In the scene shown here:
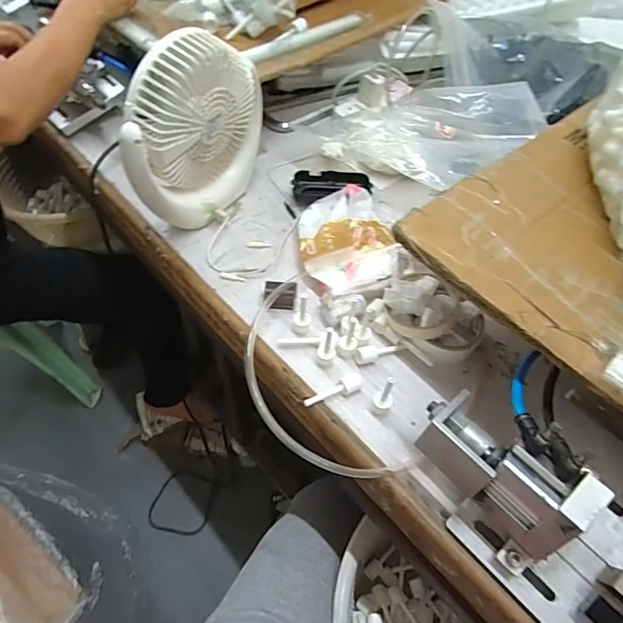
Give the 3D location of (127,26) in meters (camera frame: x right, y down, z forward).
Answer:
(-0.258, -0.402, 0.627)

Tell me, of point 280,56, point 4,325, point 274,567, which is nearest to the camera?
point 274,567

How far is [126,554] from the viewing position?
0.828 m

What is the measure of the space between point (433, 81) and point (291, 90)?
0.247 metres

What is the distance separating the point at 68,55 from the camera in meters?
0.564

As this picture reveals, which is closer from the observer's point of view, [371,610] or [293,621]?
[293,621]

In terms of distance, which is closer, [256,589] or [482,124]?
[256,589]

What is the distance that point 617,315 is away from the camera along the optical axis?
0.377m

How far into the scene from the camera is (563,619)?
35.3cm

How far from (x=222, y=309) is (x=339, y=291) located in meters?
0.138

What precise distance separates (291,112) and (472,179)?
15.85 inches

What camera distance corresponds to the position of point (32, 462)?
1.148 m

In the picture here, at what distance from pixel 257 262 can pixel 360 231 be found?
0.454 feet

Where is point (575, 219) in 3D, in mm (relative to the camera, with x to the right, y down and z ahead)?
(260, -91, 438)

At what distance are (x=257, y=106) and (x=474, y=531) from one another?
54.0 cm

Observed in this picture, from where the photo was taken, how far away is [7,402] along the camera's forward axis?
118.2cm

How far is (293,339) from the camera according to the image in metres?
0.506

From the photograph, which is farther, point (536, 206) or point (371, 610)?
point (371, 610)

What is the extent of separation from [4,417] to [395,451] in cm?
116.2

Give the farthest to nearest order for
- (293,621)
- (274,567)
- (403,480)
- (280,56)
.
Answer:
(280,56), (274,567), (293,621), (403,480)

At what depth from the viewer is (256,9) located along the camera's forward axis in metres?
0.637

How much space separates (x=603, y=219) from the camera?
43.7 centimetres

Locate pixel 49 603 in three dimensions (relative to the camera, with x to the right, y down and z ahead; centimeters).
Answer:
(-38.0, 42.3, 64.7)
